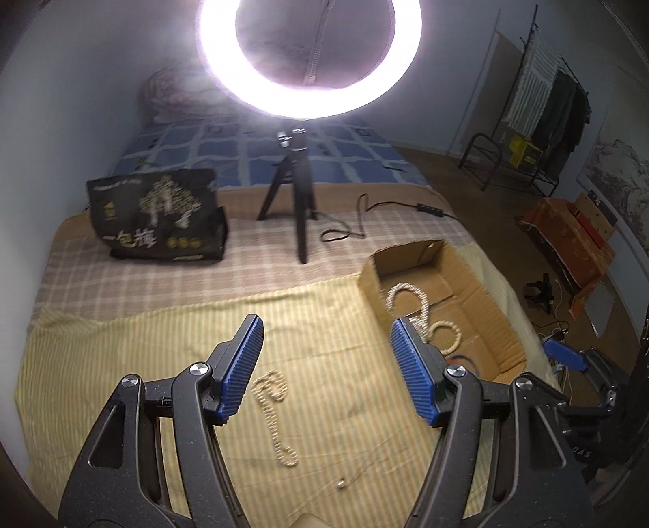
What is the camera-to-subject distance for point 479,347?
0.327 metres

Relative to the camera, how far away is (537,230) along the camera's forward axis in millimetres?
1231

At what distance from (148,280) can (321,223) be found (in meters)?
0.326

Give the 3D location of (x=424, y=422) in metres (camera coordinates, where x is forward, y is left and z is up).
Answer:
(0.249, -0.126, -0.212)

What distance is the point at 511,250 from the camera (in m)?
1.145

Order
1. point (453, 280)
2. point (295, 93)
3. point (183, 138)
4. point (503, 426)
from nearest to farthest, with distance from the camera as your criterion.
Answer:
point (503, 426) < point (295, 93) < point (453, 280) < point (183, 138)

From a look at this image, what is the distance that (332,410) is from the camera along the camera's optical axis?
0.252 metres

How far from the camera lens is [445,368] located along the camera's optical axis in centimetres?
7.5

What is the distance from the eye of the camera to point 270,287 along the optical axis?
0.356 m

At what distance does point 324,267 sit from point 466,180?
1729mm

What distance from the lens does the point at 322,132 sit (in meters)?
0.859

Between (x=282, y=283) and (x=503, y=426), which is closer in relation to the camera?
(x=503, y=426)

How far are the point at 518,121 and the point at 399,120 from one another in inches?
39.06

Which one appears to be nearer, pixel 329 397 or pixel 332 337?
pixel 329 397

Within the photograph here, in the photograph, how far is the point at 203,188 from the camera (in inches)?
11.69

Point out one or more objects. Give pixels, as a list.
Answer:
- yellow striped cloth [122,366]
- thin pearl necklace [267,408]

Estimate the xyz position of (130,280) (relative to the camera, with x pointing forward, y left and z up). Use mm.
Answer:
(306, 307, -38)

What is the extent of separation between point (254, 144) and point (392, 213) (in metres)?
0.479
